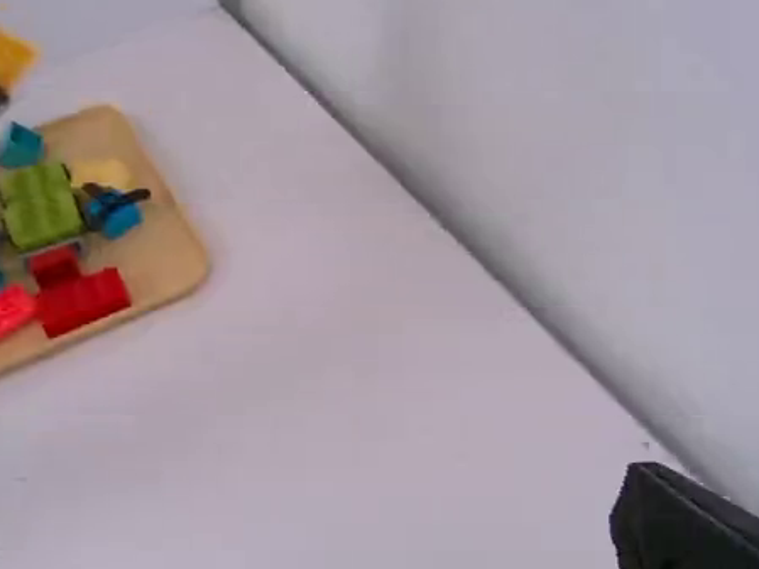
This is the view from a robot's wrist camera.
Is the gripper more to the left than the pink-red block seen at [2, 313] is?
Nope
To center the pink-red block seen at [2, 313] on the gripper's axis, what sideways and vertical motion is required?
Left 8.7 inches and down 6.8 inches
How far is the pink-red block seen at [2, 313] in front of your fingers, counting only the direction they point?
About 13.7 inches
